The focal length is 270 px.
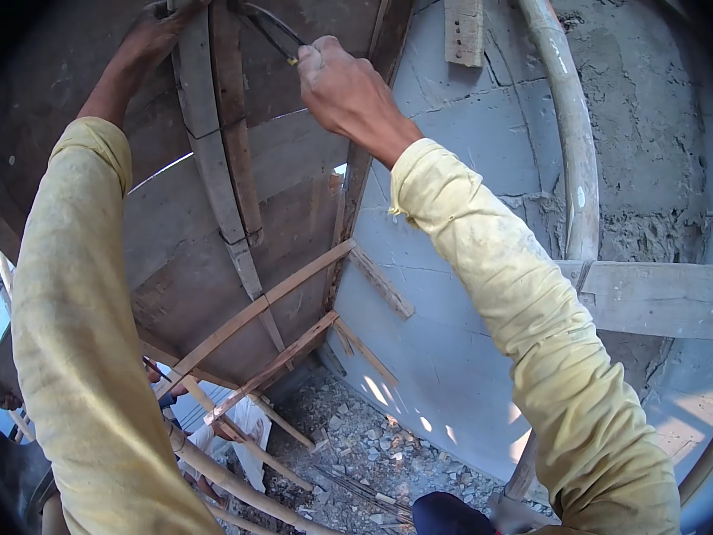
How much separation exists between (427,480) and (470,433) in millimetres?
648

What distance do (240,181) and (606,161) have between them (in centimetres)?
59.4

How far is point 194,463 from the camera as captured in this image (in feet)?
1.79

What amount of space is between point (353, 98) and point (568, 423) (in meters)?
0.31

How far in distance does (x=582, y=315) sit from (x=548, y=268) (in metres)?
0.05

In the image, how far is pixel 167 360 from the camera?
0.59 meters

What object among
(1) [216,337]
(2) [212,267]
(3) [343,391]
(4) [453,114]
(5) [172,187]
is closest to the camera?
(5) [172,187]

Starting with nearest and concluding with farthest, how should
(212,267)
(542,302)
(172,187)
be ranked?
(542,302) < (172,187) < (212,267)

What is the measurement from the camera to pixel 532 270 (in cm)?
18.1

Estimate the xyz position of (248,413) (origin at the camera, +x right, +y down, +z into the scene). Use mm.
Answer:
(-983, 1290, 2067)

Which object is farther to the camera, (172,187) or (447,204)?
(172,187)

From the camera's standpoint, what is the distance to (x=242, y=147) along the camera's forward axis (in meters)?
0.38

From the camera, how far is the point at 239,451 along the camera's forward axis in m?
2.03

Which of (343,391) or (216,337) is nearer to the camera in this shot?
(216,337)

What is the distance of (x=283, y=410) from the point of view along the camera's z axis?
254.5cm

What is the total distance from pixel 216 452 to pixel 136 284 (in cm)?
278.7

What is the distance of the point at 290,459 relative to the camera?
6.440ft

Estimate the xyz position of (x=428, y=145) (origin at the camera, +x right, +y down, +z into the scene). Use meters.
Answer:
(0.058, -0.101, 0.205)

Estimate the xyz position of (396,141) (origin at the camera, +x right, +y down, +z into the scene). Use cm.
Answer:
(3.2, -10.4, 20.8)

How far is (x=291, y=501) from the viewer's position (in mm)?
1510

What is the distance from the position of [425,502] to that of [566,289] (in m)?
0.68

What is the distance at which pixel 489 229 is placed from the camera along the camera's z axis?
19.4 cm

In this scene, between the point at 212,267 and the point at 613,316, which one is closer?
the point at 613,316
